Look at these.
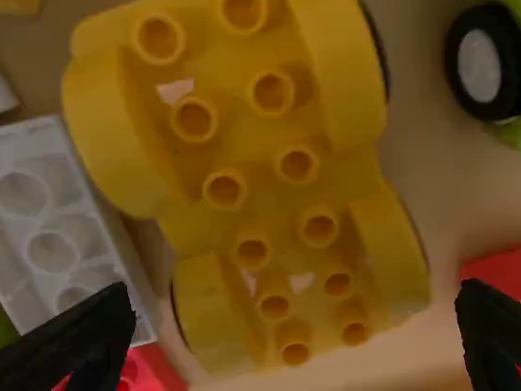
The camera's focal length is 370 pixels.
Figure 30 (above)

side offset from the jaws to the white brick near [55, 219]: left 5.9 centimeters
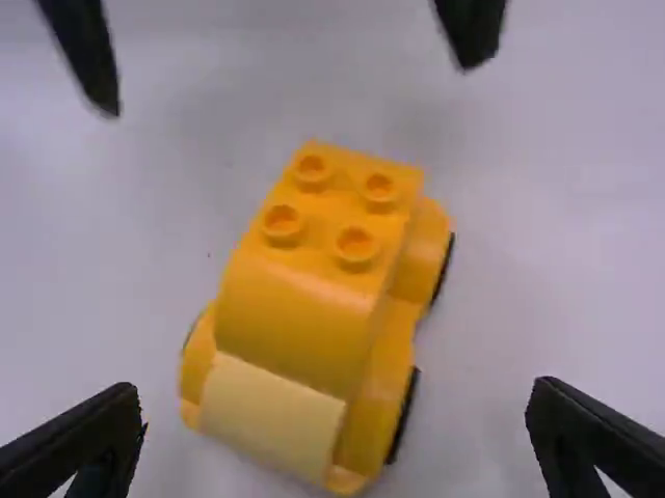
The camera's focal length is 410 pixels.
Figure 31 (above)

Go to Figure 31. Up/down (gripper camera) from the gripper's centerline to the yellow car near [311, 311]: up
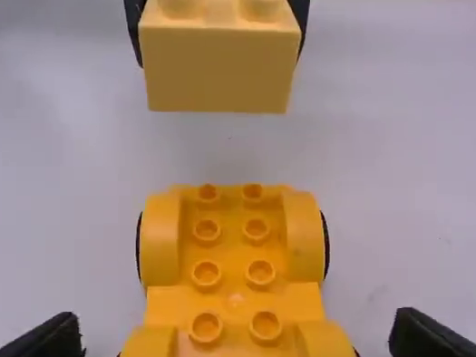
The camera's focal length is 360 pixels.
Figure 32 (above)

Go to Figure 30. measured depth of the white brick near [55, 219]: 8.9 centimeters
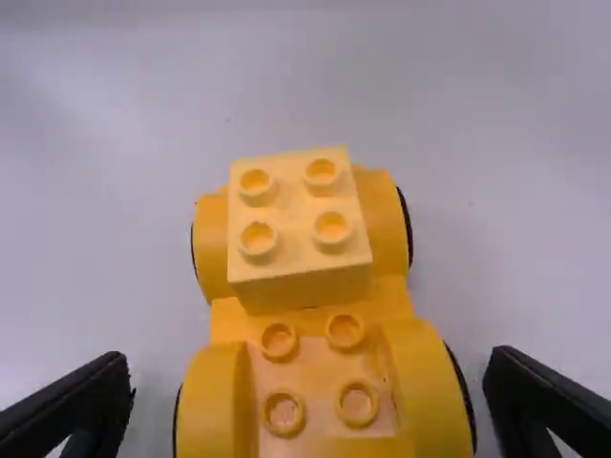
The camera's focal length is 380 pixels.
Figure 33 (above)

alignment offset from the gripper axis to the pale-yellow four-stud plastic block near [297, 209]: left 0.3 centimeters; up 3.8 centimeters
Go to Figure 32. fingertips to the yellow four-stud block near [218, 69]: left 0.4 centimeters; up 6.5 centimeters; forward 0.9 centimeters
